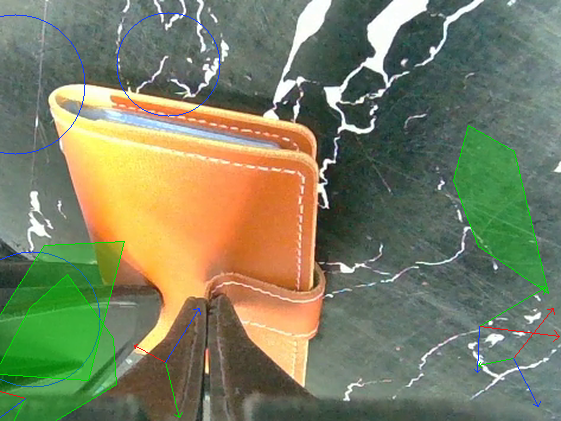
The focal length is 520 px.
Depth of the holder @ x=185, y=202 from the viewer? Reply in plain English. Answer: In this image, the depth of the holder @ x=185, y=202 is roughly 0.136 metres.
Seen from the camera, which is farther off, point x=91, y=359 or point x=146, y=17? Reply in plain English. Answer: As for point x=91, y=359 and point x=146, y=17, the farther away is point x=91, y=359.
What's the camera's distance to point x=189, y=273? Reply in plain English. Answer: Point x=189, y=273 appears at a camera distance of 0.155 metres.
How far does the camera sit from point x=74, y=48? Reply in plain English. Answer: The depth at point x=74, y=48 is 0.135 metres.
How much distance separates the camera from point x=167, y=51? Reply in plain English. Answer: Point x=167, y=51 appears at a camera distance of 0.126 metres.
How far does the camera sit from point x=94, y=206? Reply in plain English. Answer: In this image, the depth of point x=94, y=206 is roughly 0.146 metres.
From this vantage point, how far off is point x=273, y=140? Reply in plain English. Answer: Point x=273, y=140 sits 0.123 metres from the camera.
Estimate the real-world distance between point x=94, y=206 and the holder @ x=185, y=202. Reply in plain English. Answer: Straight-line distance, point x=94, y=206 to the holder @ x=185, y=202: 0.031 metres.
